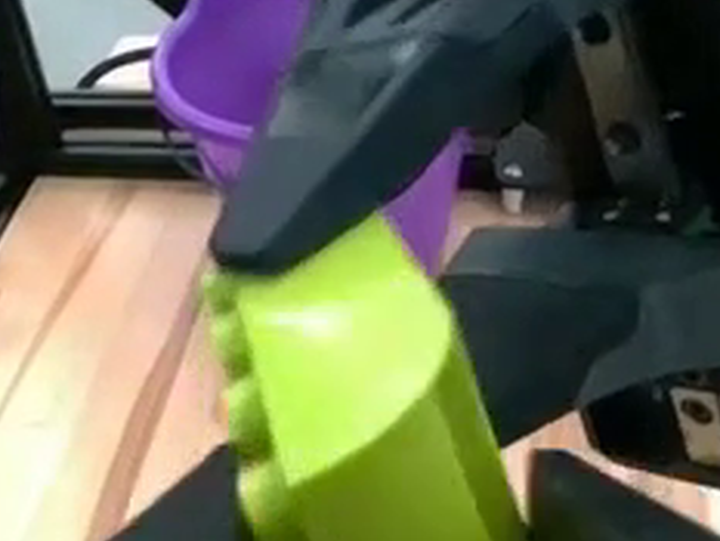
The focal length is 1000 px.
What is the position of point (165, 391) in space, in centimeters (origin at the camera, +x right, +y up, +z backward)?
(-9.9, -6.1, -50.5)

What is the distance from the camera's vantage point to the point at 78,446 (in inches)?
18.94

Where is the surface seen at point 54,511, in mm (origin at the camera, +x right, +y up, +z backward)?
(-142, -112, -453)

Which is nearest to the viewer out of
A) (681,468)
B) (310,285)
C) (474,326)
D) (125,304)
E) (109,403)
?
(310,285)

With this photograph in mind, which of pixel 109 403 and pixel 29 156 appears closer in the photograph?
pixel 109 403

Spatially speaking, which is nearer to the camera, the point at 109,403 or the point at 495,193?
the point at 109,403

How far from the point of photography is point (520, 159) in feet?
1.938

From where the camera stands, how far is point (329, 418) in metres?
0.089

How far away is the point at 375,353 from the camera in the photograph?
9.4cm

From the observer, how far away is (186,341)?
531 mm

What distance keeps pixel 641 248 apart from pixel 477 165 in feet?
1.458

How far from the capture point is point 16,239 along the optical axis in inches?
23.93

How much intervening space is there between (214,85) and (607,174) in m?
0.365

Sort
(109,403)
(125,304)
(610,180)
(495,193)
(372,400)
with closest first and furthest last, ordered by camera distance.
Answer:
(372,400) < (610,180) < (109,403) < (125,304) < (495,193)

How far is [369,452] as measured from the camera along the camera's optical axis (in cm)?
8.5

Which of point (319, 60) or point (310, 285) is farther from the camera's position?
point (319, 60)

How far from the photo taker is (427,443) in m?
0.087

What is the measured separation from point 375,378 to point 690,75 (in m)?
0.104

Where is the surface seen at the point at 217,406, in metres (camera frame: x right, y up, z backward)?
(-0.071, -0.068, -0.496)

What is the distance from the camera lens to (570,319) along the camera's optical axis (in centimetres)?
15.4

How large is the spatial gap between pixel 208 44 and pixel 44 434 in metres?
0.215

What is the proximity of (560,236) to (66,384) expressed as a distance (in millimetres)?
387
